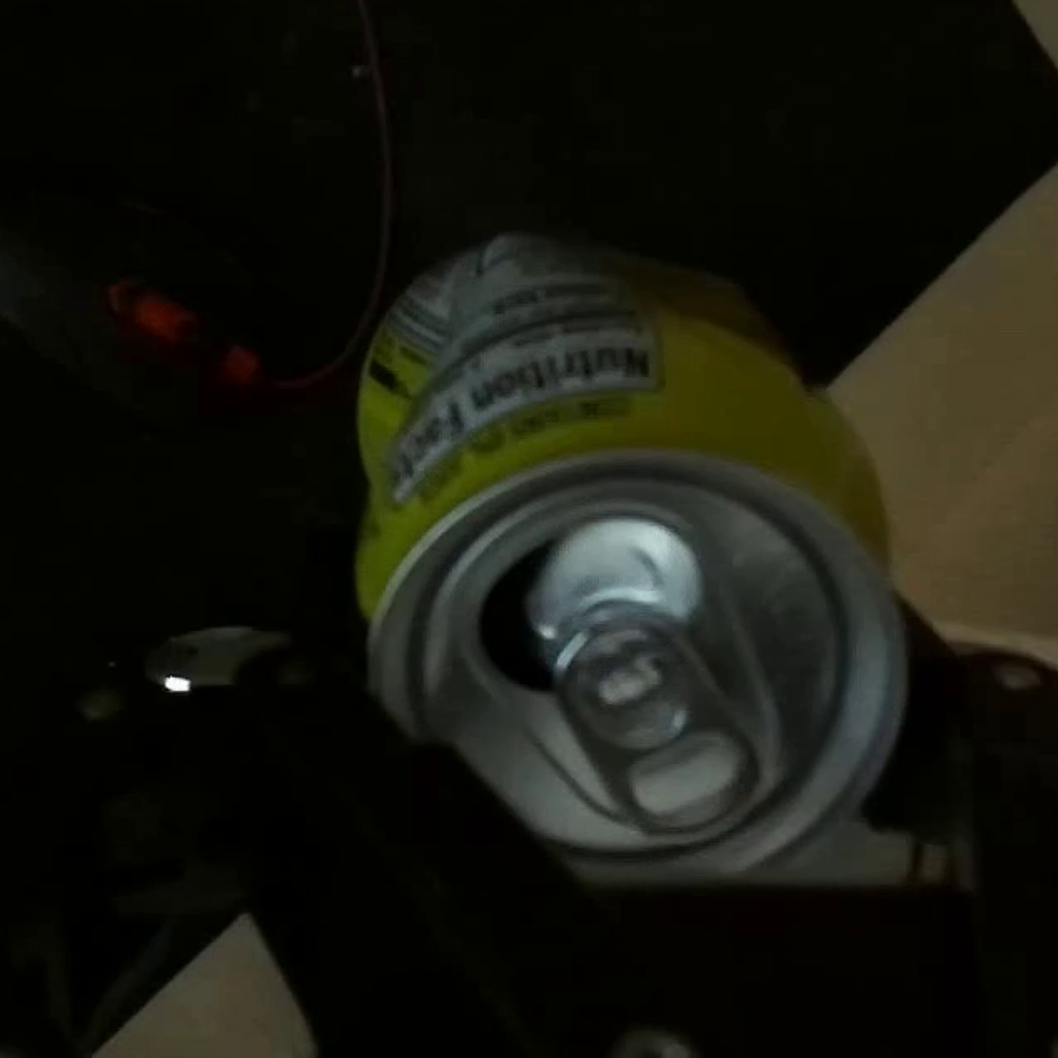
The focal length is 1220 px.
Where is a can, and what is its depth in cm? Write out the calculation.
Position in the image: (629, 601)
Edges: (357, 556), (881, 556)
Size in pixels = 881 − 357 = 524 px
Real size ≈ 5.7 cm
Depth = focal length × real size ÷ size in pixels = 1220 × 5.7 ÷ 524 = 13.3 cm
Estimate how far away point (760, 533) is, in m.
0.132
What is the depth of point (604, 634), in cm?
13.2
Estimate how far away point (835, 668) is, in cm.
13.3
